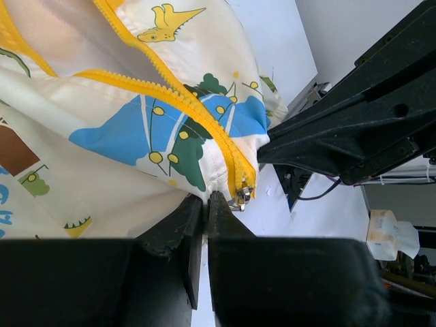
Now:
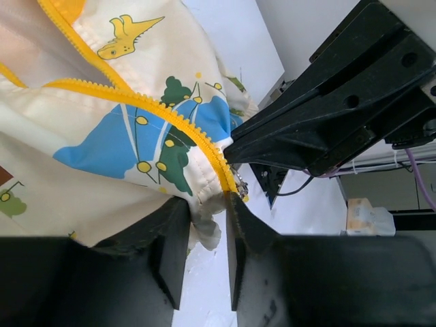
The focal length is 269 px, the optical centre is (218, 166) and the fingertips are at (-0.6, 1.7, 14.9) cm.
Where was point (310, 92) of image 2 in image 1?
[355, 97]
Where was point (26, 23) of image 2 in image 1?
[74, 13]
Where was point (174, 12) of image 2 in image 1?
[215, 6]
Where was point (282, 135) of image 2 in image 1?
[320, 139]
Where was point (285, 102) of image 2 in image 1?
[327, 105]
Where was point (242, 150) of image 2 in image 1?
[278, 150]
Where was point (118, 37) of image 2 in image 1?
[159, 26]
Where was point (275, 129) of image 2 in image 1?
[314, 132]
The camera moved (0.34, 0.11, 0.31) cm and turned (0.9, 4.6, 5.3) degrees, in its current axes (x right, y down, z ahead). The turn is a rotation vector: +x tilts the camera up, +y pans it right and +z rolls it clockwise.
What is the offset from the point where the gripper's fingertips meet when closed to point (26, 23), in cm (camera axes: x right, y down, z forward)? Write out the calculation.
Match in image 1: (74, 13)
Lens distortion: small
With the camera's turn undone = (74, 13) rotated by (-0.9, -4.6, -5.3) degrees = (32, 27)
Parallax in x = 32 - 26 = 6 px, too small to triangulate
Depth ≈ 23.3 cm
Right of the camera ≈ -16.9 cm
Down from the camera ≈ -12.5 cm
Offset = (right, down, depth) - fingertips = (-16.9, -12.5, 23.3) - (-0.6, 1.7, 14.9) = (-16.3, -14.2, 8.4) cm
Between the fingers? no
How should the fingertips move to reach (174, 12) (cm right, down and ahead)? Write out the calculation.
Match in image 1: (215, 6)
Lens distortion: small
With the camera's turn undone = (215, 6) rotated by (-0.9, -4.6, -5.3) degrees = (179, 13)
Parallax in x = 179 - 174 = 5 px, too small to triangulate
Depth ≈ 18.9 cm
Right of the camera = (x - centre x) * depth / focal length = (174 - 218) * 18.9 / 269 = -3.1 cm
Down from the camera = (y - centre y) * depth / focal length = (12 - 166) * 18.9 / 269 = -10.8 cm
Offset = (right, down, depth) - fingertips = (-3.1, -10.8, 18.9) - (-0.6, 1.7, 14.9) = (-2.5, -12.5, 4.0) cm
Between the fingers? no
